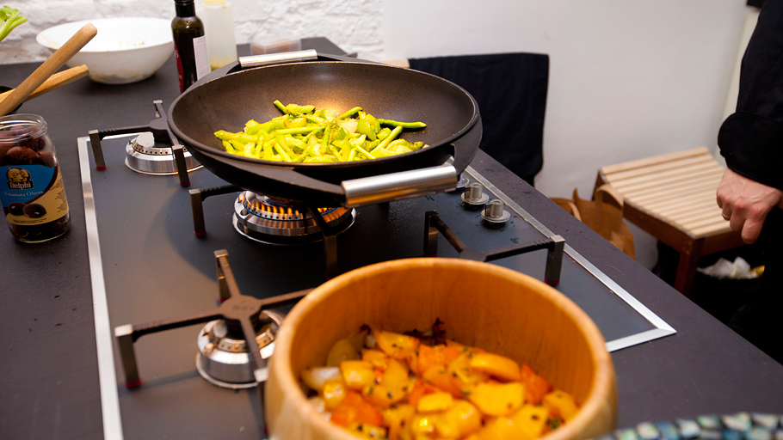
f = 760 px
viewer distance to the black cloth @ x=503, y=102: 183.0 centimeters
sensor-to-white ceramic bowl @ x=116, y=46 distance: 137.9 centimeters
farther from lens, the gas burner @ x=221, y=337 or the wooden slatted stool: the wooden slatted stool
lens-to-spot at pixel x=564, y=361 distance: 64.8 centimeters
estimated depth of the spot at pixel x=120, y=170: 104.5 centimeters
depth at the spot at pixel x=105, y=204: 96.8 centimeters
the spot at pixel x=273, y=246 depth (from camera): 89.2 centimeters
